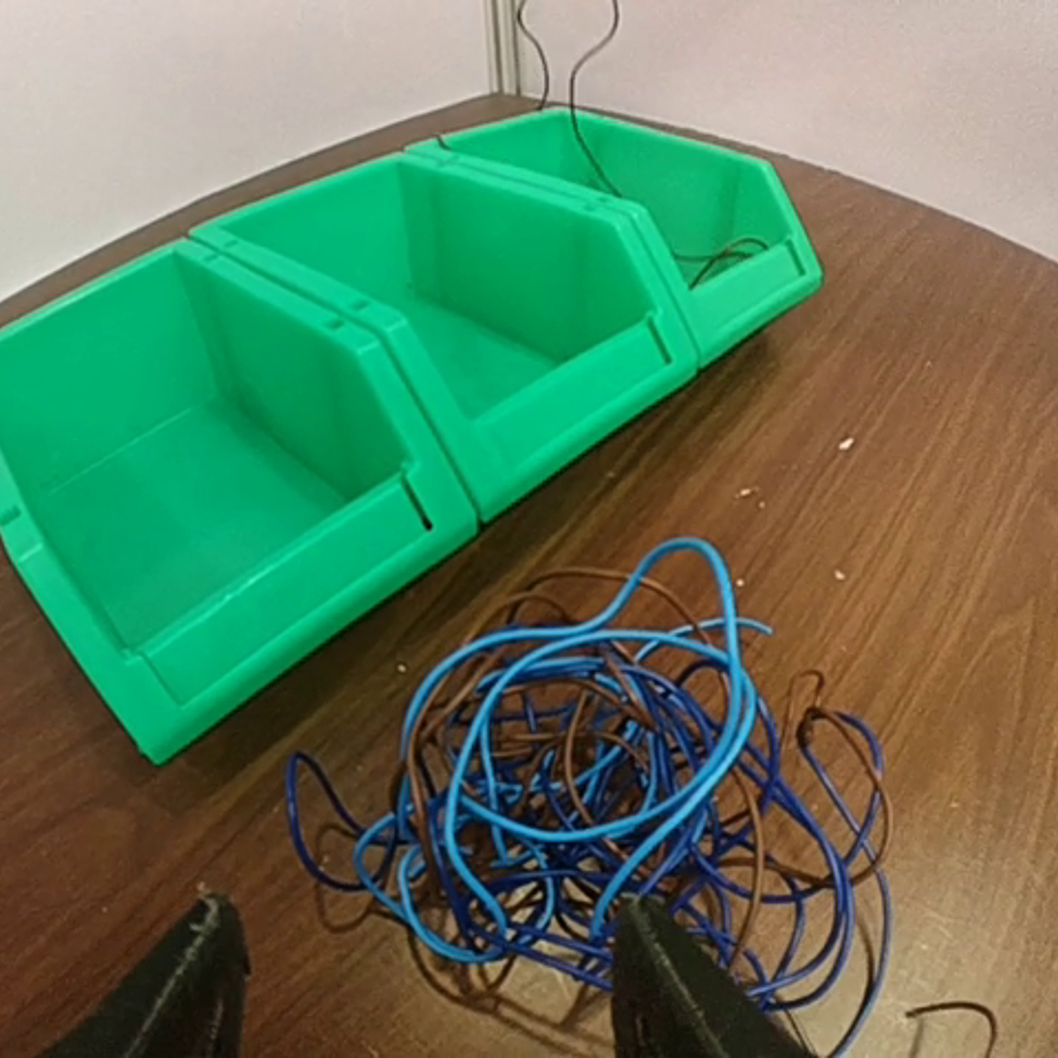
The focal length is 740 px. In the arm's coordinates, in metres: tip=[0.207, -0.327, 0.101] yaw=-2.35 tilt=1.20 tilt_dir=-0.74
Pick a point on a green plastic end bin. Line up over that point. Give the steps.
Green plastic end bin: at (212, 468)
Where the gripper would land: (458, 1024)
Error right in the picture: about -0.098 m
Error up in the picture: about 0.206 m
Picture right, in the arm's axes = (cos(yaw), sin(yaw)) = (cos(-2.35), sin(-2.35)) = (-0.703, -0.711)
Picture up, in the arm's axes = (-sin(yaw), cos(yaw)) = (0.711, -0.703)
Move = error right * picture right + error up * picture up = -0.098 * (-0.703, -0.711) + 0.206 * (0.711, -0.703) = (0.215, -0.075) m
New position = tip + move = (0.207, -0.327) + (0.215, -0.075) = (0.422, -0.402) m
Distance to move = sqrt(0.215^2 + (-0.075)^2) = 0.228 m
Lined up before the move (within 0.02 m)? 0.228 >= 0.02, so no
